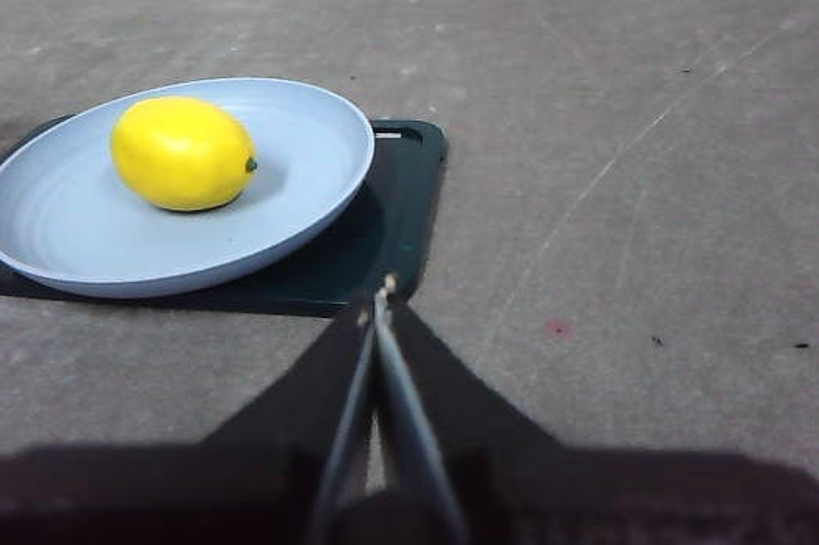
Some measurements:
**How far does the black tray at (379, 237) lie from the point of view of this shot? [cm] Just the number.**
34.1

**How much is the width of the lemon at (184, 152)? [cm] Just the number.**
7.1

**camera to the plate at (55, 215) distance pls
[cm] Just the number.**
37.2

